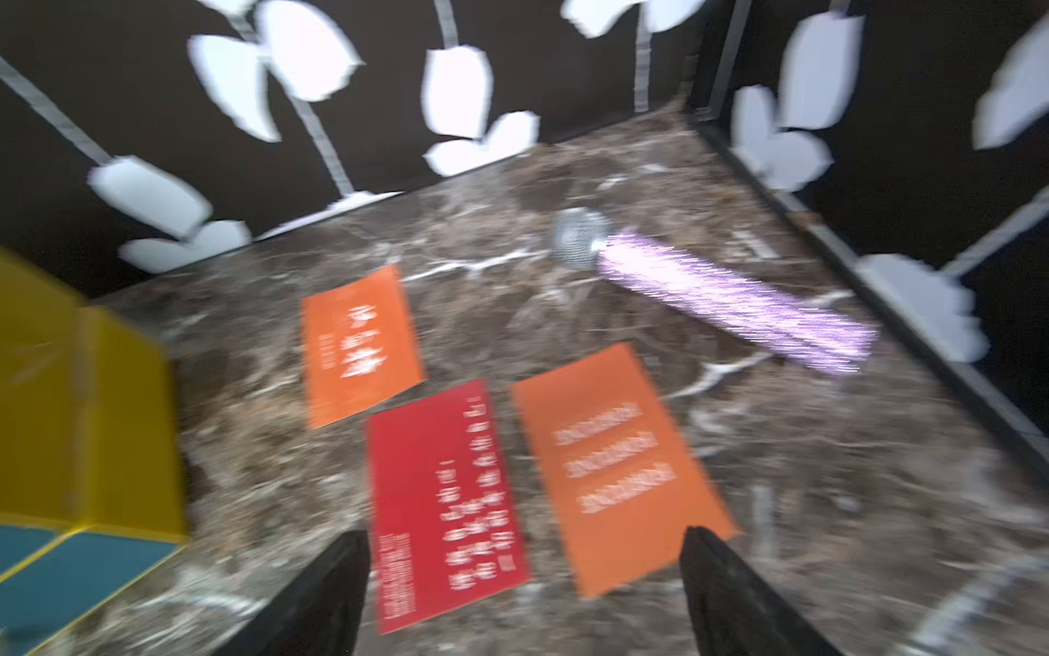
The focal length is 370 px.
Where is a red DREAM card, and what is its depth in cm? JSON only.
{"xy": [446, 536], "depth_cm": 24.8}
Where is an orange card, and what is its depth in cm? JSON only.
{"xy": [628, 488], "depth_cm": 24.7}
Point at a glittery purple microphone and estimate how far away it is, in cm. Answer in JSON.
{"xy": [734, 302], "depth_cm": 27.7}
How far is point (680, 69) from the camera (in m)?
0.45
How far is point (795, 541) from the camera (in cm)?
22.1
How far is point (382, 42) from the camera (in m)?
0.35
